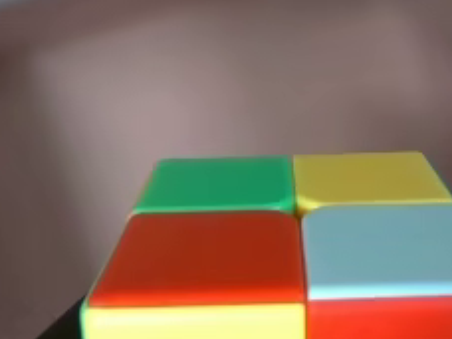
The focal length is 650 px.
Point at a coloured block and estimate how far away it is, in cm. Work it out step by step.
Pixel: (203, 183)
Edge pixels: (147, 183), (292, 185)
Apparent span = √((292 − 147)² + (185 − 183)²) = 145 px
Real span ≈ 2.4 cm
Distance from the camera = focal length × real span ÷ apparent span = 650 × 2.4 ÷ 145 = 10.8 cm
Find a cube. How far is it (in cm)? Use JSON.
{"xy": [415, 298], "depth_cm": 7.2}
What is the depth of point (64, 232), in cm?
24.5
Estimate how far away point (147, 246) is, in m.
0.083
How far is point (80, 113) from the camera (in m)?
0.250
